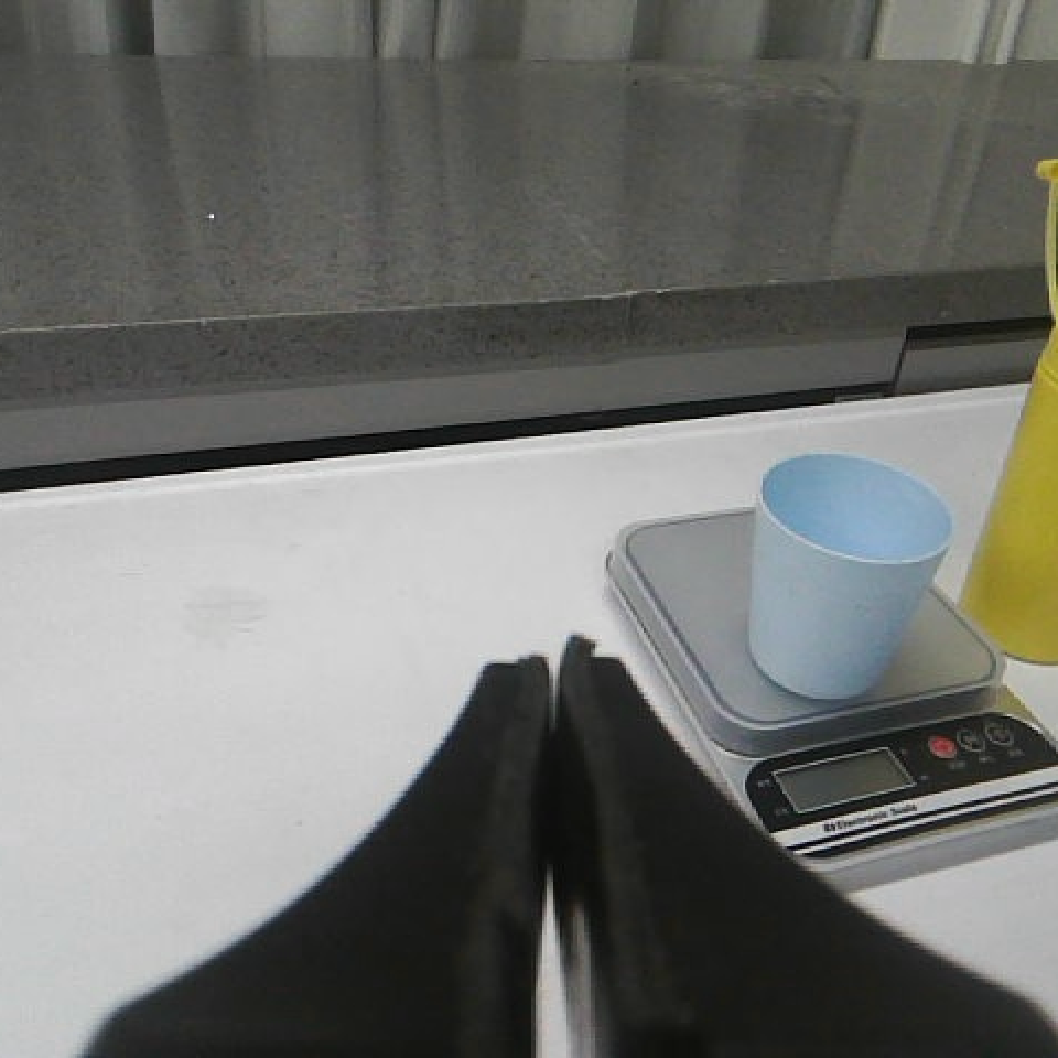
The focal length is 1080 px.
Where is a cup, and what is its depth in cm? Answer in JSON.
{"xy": [843, 569], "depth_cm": 40.0}
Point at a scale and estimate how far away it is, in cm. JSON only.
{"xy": [679, 596], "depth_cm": 50.6}
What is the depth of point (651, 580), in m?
0.52
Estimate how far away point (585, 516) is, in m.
0.62
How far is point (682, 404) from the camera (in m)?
0.73
